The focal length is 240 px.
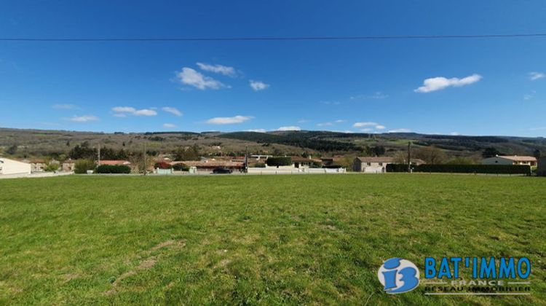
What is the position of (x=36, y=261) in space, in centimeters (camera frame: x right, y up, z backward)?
(-510, -234, -512)

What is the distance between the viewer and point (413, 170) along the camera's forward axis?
60.8 m

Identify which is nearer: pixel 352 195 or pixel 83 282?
pixel 83 282

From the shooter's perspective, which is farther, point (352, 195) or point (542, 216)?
point (352, 195)

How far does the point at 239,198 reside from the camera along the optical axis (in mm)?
14031

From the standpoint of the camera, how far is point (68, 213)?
980 cm

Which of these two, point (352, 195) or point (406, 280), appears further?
point (352, 195)

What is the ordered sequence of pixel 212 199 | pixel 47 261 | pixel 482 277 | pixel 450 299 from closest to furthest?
1. pixel 450 299
2. pixel 482 277
3. pixel 47 261
4. pixel 212 199

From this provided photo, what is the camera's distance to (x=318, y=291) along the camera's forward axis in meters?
3.80

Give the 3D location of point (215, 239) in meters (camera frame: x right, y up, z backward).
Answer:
(-1.59, -2.37, -6.52)

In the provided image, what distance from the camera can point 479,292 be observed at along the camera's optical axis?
12.4 feet

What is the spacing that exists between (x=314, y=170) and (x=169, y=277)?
203 feet

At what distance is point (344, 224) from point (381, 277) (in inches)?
146

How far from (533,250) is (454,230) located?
170 centimetres

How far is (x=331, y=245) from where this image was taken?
233 inches

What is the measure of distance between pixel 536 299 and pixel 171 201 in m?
13.5

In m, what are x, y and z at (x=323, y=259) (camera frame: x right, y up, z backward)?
(1.08, -2.28, -5.05)

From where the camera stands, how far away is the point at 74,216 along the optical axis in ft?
30.9

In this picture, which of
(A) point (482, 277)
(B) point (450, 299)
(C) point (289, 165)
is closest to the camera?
(B) point (450, 299)

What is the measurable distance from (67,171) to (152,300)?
7830 centimetres

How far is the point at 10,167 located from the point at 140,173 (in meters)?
30.1

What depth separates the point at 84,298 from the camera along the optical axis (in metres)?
3.70

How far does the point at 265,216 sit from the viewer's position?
30.4 ft
